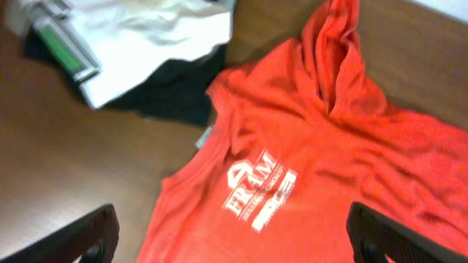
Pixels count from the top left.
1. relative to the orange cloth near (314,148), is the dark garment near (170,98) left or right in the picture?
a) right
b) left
b) left
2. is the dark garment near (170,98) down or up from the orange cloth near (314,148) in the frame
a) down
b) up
b) up
